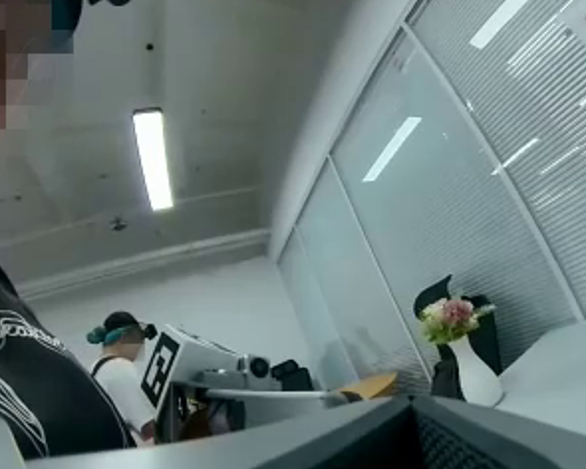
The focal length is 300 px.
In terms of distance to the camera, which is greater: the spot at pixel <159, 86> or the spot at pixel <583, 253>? spot at pixel <159, 86>
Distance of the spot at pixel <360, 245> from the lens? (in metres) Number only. 2.19
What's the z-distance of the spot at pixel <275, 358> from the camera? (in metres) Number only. 3.90
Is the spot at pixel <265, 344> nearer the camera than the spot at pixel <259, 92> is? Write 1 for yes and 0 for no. 0
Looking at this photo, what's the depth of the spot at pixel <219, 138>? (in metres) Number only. 3.68
